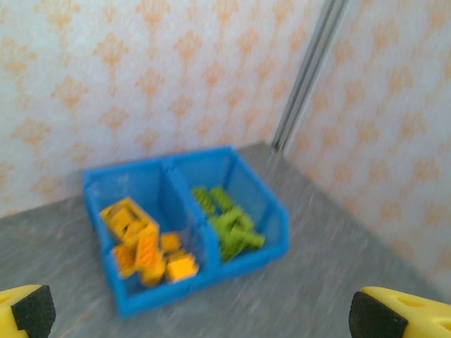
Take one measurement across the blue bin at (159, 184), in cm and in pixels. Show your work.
Actual size ≈ 24.6 cm
Edge pixels: (171, 156), (207, 285)
Size in pixels = √((207 - 171)² + (285 - 156)²) = 134 px
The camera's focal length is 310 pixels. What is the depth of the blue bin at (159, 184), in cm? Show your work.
Distance = focal length · actual size / size in pixels = 310 · 24.6 / 134 = 56.9 cm
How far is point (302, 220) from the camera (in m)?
0.68
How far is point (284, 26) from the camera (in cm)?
64.4
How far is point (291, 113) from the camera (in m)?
0.83
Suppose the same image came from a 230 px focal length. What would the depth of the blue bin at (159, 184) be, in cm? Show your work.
Distance = focal length · actual size / size in pixels = 230 · 24.6 / 134 = 42.2 cm
